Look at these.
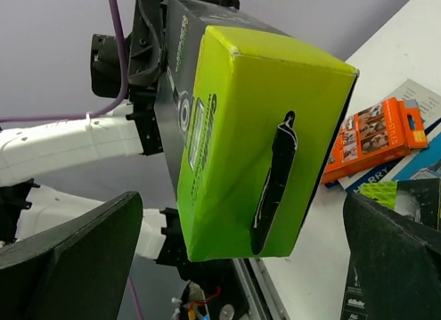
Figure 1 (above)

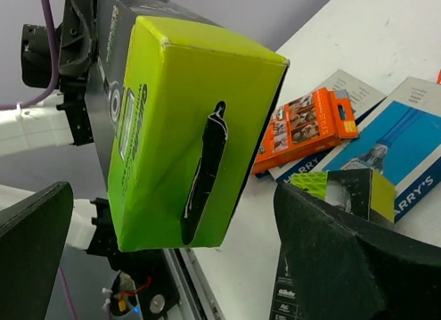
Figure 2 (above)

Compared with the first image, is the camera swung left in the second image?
no
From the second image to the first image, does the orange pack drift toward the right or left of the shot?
right
